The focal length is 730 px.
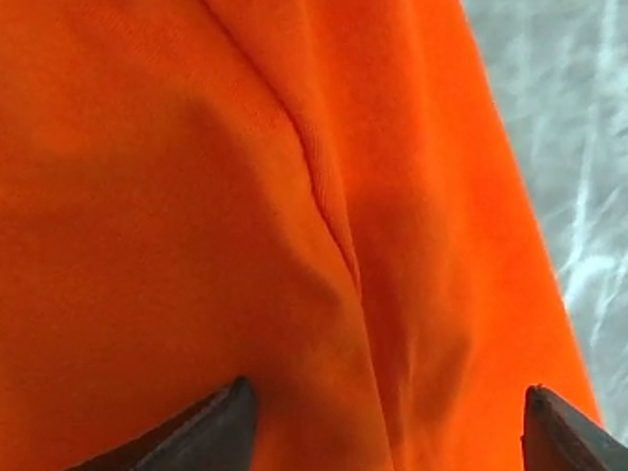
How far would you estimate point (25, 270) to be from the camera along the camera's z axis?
0.13m

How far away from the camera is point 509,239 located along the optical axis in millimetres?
168

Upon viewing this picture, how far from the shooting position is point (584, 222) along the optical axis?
190mm

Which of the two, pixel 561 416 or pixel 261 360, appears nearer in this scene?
pixel 561 416

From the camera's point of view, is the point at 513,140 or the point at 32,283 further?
the point at 513,140

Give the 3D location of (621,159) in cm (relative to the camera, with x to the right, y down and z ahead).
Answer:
(8.4, -2.1, 19.2)

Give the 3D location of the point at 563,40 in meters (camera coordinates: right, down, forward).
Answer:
(0.061, -0.048, 0.178)

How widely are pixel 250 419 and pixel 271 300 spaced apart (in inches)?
0.97

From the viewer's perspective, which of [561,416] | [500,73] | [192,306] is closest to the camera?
[561,416]

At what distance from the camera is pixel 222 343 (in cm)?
14.3

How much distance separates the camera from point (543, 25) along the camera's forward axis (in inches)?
6.89

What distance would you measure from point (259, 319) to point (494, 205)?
6.1cm

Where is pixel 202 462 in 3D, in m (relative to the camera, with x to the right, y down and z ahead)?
(-0.018, 0.037, 0.119)

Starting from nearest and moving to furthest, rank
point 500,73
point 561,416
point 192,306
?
point 561,416, point 192,306, point 500,73

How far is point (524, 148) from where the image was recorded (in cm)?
17.8

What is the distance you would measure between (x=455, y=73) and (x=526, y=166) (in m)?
0.03

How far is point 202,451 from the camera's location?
11.9 centimetres

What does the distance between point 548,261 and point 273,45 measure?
0.272 ft

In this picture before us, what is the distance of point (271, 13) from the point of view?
0.14 m

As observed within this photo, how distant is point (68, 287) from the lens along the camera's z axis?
13.3 centimetres

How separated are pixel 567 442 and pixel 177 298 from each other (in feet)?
0.25

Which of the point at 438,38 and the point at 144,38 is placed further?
the point at 438,38

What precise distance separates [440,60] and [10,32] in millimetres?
81
